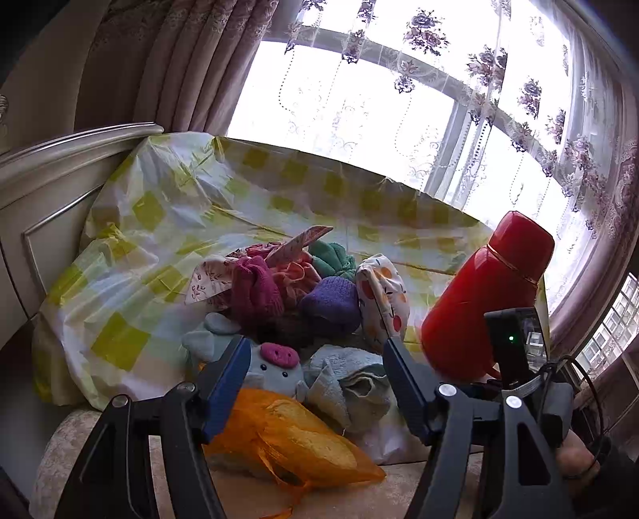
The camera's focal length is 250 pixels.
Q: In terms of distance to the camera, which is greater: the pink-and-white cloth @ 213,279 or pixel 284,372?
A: pink-and-white cloth @ 213,279
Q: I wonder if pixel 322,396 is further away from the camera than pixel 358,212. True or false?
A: False
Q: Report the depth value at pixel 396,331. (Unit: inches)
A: 10.3
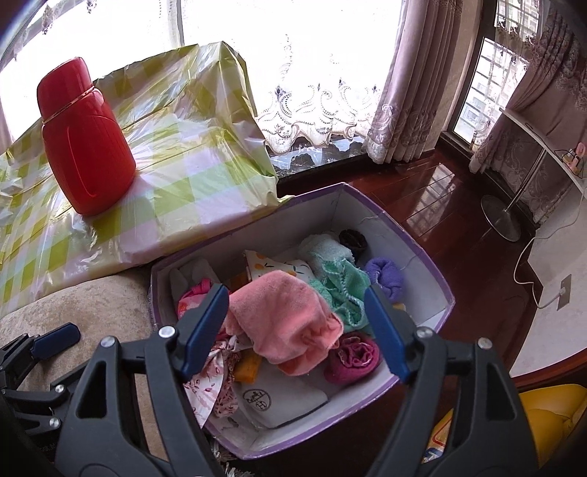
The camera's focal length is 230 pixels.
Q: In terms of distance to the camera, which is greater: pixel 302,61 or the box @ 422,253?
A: pixel 302,61
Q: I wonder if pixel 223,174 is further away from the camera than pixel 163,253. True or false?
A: True
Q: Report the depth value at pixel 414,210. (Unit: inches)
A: 45.8
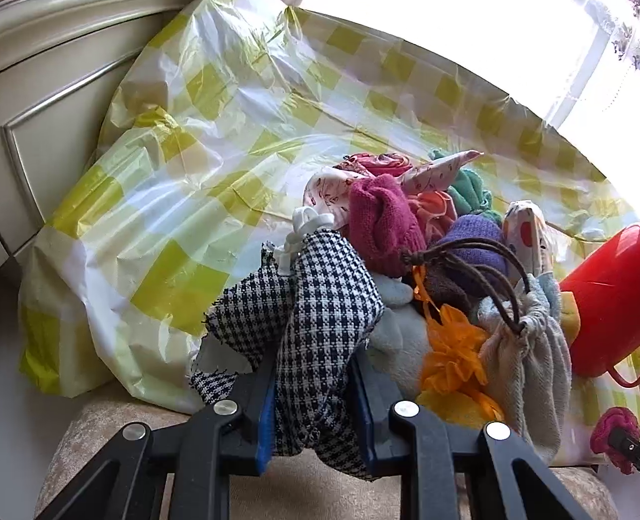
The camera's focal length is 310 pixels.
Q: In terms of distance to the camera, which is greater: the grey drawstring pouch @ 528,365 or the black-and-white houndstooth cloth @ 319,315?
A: grey drawstring pouch
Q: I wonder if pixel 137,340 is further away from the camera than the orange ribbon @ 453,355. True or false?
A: True
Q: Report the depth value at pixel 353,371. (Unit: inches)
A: 3.6
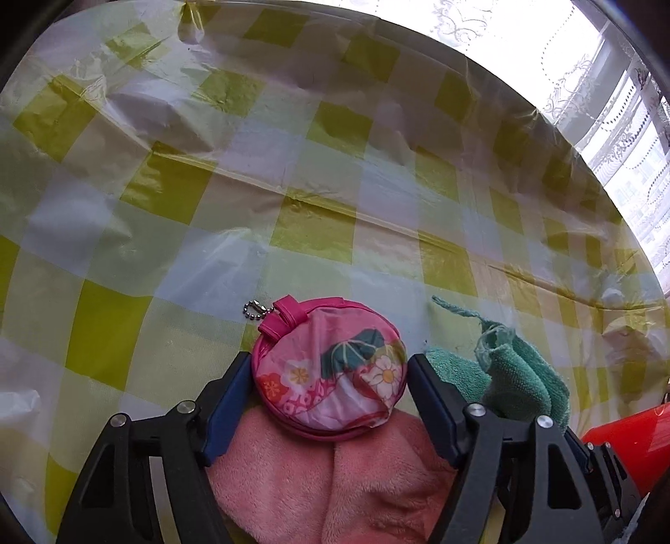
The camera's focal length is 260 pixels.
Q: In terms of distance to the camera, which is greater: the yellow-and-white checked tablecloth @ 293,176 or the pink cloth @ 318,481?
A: yellow-and-white checked tablecloth
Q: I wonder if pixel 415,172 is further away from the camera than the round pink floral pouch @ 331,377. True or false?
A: True
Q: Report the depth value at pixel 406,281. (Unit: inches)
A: 6.9
